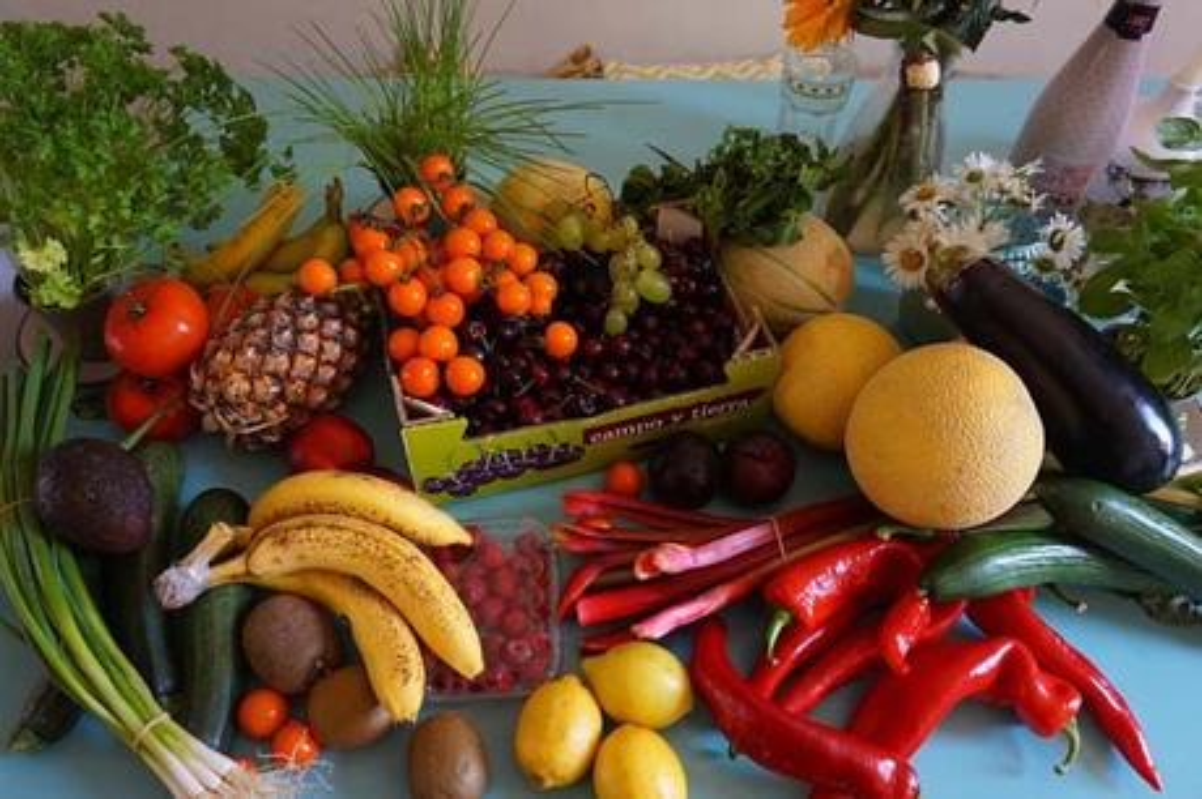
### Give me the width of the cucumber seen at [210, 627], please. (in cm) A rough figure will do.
About 4 cm

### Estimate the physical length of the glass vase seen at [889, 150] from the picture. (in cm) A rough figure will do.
About 19 cm

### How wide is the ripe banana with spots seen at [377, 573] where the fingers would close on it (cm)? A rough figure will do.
About 4 cm

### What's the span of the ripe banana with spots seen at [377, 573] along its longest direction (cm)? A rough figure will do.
About 18 cm

